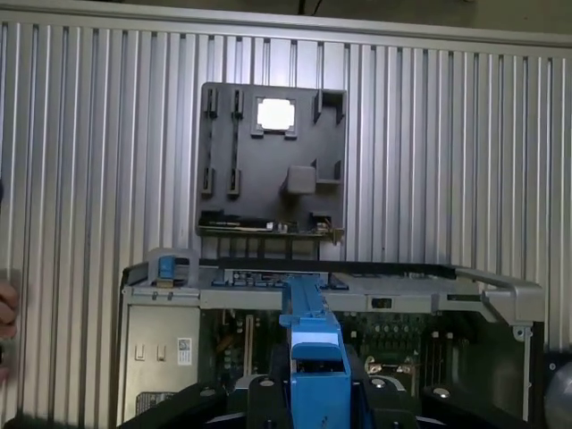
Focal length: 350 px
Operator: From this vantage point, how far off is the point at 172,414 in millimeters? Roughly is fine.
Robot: 84 mm
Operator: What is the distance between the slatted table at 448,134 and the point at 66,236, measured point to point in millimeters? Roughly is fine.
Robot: 567 mm
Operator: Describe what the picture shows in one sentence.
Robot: A blue gripper reaches over an open metal computer chassis with green circuit boards inside, with a dark grey plastic tray beyond it on a ribbed silver surface.
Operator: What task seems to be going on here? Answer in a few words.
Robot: Assembling or servicing computer hardware
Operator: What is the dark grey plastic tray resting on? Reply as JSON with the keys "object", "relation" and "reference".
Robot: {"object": "dark grey plastic tray", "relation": "on", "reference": "ribbed silver metal surface"}
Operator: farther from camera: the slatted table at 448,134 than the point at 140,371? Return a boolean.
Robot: True
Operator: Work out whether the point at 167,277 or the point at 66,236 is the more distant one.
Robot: The point at 66,236
